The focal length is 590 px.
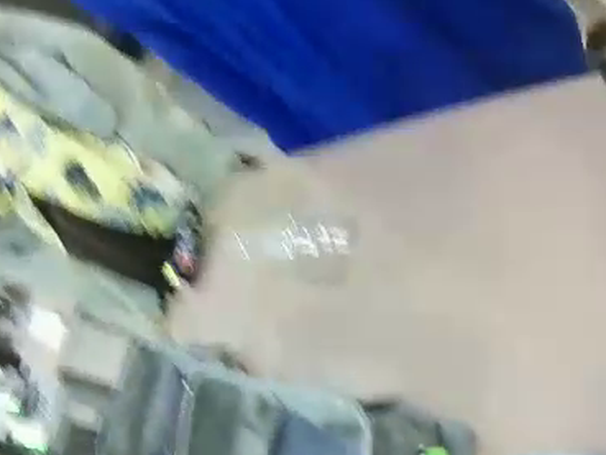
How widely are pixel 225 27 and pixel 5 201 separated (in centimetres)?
65.4

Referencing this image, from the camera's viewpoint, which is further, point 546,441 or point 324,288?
point 324,288

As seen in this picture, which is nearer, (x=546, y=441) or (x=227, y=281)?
(x=546, y=441)

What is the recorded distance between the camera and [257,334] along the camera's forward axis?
770 mm

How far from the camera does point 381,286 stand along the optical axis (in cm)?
60.7

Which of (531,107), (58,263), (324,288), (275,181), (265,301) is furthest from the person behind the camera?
(58,263)

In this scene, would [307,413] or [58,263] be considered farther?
[58,263]

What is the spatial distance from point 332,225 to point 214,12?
0.290 m

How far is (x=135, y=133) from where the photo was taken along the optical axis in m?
1.023

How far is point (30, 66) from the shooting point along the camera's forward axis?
99.5 centimetres

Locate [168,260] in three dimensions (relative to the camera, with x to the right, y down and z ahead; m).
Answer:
(-0.271, 0.064, 1.175)

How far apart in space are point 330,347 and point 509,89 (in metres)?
0.363

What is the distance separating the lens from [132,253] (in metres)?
1.151

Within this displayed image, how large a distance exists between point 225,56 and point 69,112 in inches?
16.43

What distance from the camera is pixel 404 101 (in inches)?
26.99

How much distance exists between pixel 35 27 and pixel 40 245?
0.460 m

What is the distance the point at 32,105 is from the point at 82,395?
198.4cm

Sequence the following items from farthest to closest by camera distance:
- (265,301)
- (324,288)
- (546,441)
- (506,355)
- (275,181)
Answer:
(275,181) → (265,301) → (324,288) → (506,355) → (546,441)

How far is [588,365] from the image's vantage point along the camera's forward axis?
38.4 centimetres

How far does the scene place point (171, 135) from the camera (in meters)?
1.041

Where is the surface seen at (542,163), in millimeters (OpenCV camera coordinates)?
(209, -59, 490)

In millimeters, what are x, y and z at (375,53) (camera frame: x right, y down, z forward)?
(83, -196, 645)

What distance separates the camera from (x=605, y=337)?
38.1 centimetres
